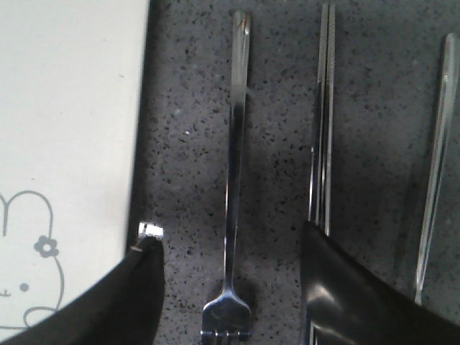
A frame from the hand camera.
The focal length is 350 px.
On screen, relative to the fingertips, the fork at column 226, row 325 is lower.
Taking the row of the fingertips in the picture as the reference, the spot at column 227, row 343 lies below it.
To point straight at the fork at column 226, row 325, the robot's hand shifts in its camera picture down.
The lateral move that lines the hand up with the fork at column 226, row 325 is 0.004 meters to the left.
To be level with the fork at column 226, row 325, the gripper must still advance 0.045 meters.
